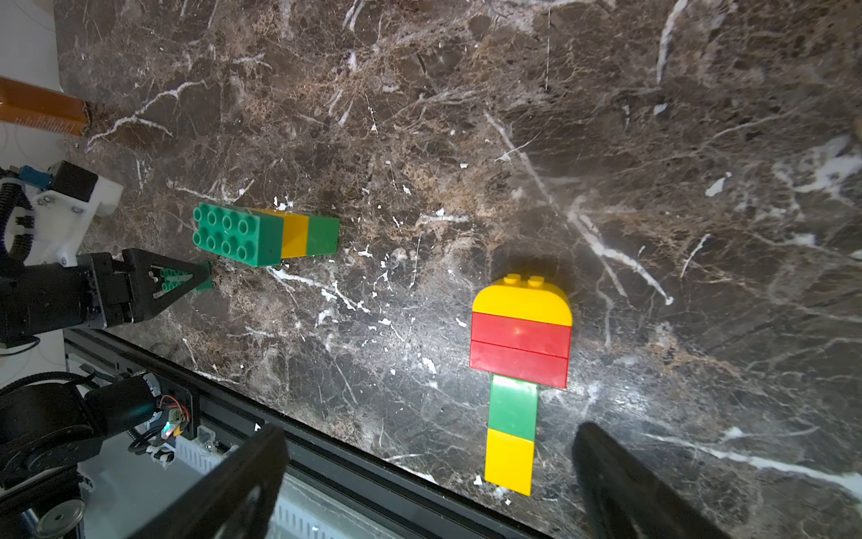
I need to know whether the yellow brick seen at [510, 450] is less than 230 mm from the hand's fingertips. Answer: yes
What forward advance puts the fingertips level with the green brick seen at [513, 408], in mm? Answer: The green brick seen at [513, 408] is 82 mm ahead.
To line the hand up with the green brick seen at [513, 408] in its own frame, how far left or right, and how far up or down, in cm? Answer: To center the green brick seen at [513, 408] on the tool axis, the gripper moves 5.6 cm to the right and 8.4 cm down.
